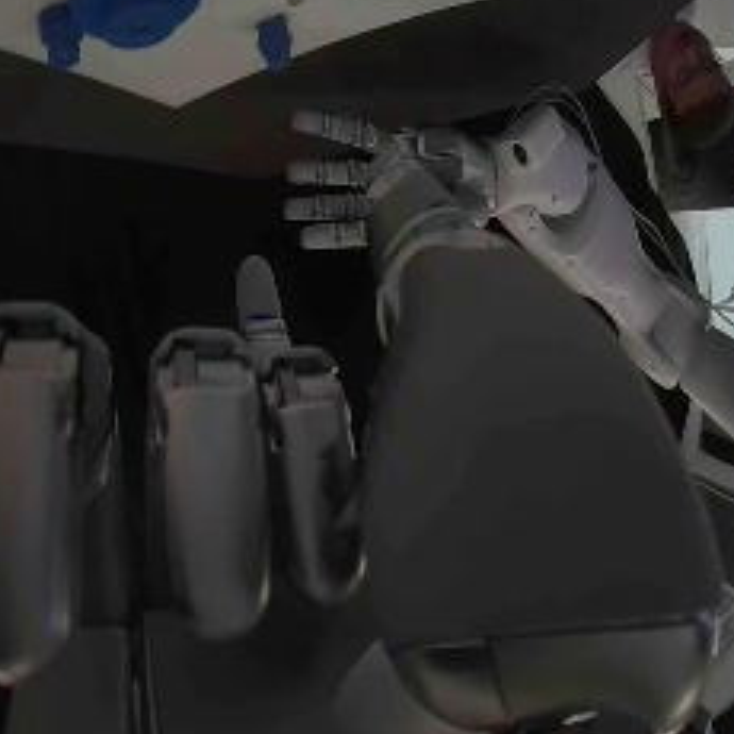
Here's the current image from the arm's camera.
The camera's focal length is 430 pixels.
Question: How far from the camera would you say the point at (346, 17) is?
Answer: about 246 millimeters

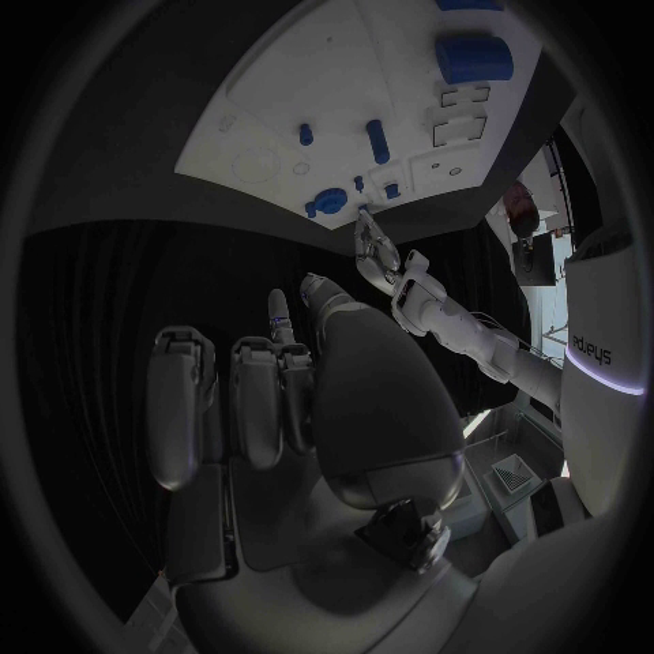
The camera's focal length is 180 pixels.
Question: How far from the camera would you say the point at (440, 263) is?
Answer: about 1034 millimeters

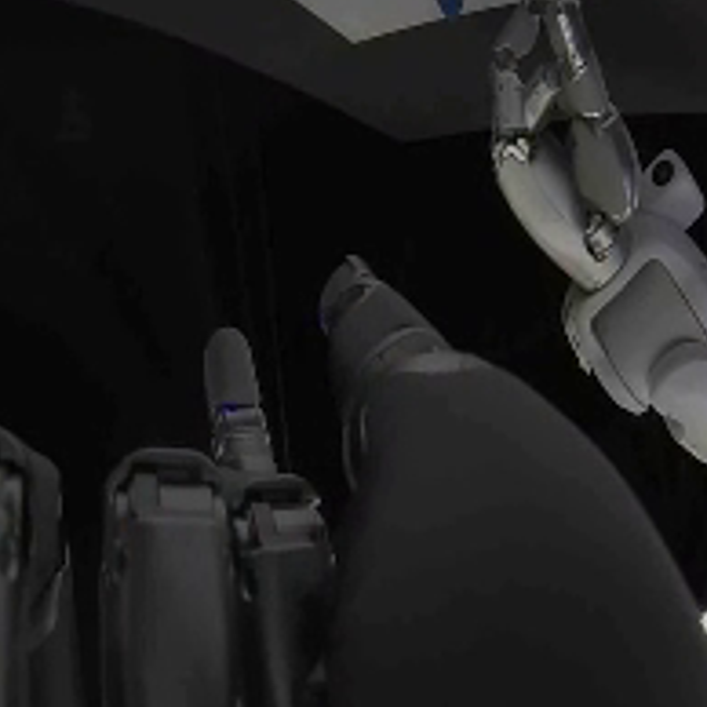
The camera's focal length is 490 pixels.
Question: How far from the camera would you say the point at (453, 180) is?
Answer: about 1003 millimeters

